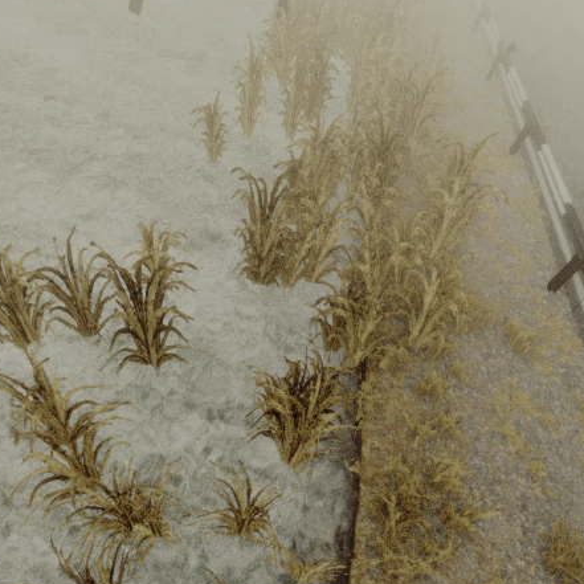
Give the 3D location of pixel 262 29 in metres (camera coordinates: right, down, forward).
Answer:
(-0.76, -7.79, 13.57)

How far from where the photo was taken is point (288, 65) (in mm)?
10795

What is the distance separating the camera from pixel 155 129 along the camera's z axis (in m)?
9.00

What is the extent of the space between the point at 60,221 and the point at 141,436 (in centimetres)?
375

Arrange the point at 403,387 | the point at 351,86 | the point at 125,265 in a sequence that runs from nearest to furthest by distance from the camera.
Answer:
the point at 403,387
the point at 125,265
the point at 351,86

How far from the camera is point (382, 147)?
722 centimetres

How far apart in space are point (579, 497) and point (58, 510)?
5.97 meters

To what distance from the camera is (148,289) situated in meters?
4.21

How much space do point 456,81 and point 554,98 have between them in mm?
4174

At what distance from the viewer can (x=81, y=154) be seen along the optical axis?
8064 mm

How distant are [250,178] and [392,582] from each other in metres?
4.78

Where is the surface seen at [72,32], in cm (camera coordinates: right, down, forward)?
(-495, -590, 1093)

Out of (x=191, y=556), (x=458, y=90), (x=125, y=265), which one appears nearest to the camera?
(x=191, y=556)

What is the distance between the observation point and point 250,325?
6.18 meters

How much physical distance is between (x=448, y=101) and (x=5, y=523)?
13.4m

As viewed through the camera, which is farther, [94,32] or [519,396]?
[94,32]

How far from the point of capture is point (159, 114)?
9372 millimetres

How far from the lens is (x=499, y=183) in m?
9.79

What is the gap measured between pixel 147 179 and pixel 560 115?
1271cm

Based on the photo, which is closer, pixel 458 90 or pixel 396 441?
pixel 396 441

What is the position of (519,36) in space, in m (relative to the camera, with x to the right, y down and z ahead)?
(10.00, -11.07, 18.34)

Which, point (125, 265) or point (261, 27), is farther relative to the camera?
point (261, 27)

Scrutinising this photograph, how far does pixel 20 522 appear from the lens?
4.24m
